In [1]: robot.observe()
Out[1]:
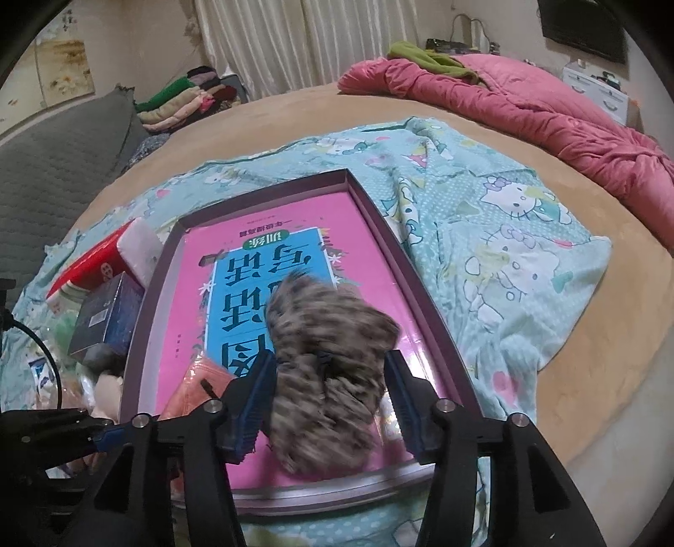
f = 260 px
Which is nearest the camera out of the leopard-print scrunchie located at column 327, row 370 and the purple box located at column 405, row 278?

The leopard-print scrunchie.

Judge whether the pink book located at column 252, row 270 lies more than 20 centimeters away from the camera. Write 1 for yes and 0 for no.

1

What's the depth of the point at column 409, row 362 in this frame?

About 15.8 centimeters.

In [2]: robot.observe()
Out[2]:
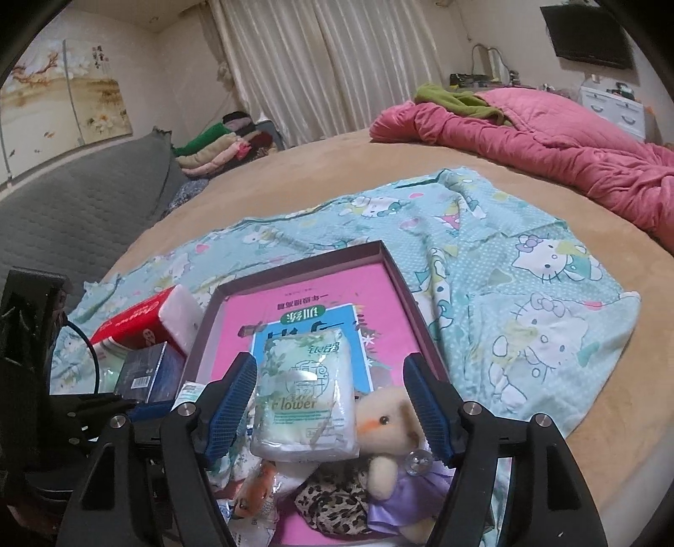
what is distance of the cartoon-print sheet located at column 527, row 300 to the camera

About 20.3 centimeters.

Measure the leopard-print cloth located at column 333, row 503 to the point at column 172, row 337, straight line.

About 21.5 centimeters.

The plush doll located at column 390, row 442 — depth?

About 11.2 centimeters.

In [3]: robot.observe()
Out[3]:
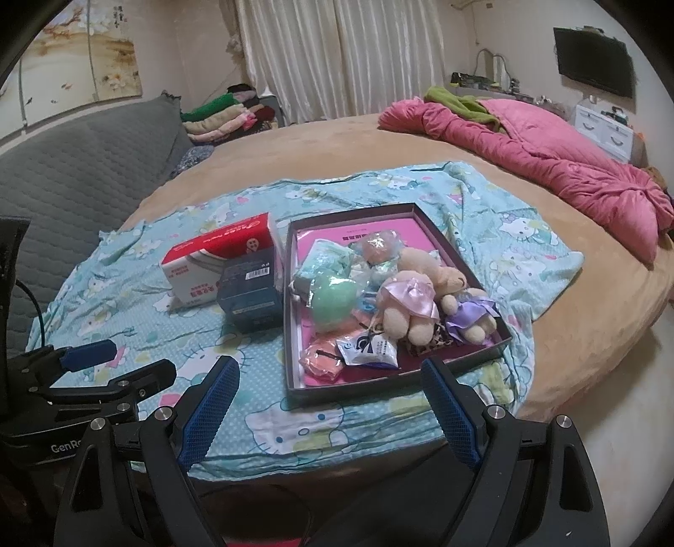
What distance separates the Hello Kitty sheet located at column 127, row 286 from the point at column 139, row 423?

About 51.3 centimeters.

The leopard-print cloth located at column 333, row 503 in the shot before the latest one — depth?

About 11.4 centimeters.

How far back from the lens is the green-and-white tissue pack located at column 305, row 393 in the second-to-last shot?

About 12.8 centimeters.

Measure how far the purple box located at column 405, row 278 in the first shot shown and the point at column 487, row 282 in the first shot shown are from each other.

About 7.0 centimeters.

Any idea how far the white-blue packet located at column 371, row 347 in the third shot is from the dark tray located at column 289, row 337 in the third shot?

About 8.9 centimeters.

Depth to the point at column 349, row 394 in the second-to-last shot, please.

About 12.6 centimeters.

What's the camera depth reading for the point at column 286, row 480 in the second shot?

About 11.4 centimeters.

